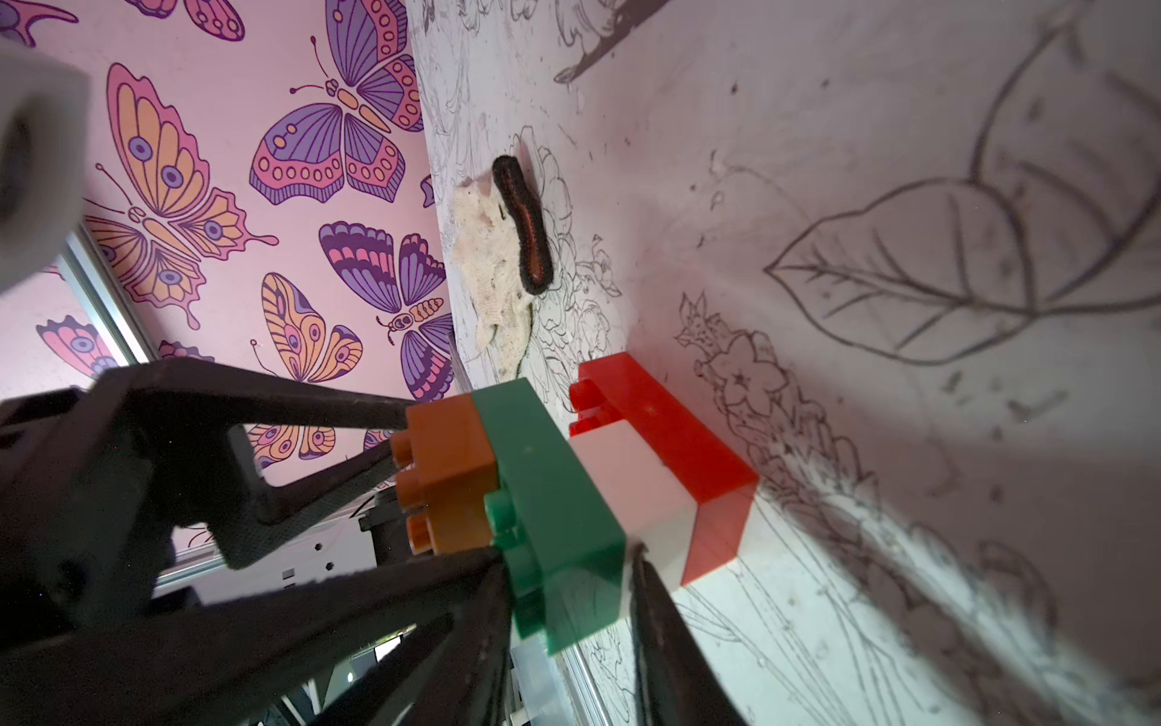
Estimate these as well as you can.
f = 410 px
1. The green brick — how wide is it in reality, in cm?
2.6 cm.
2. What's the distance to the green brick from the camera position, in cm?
8.8 cm.
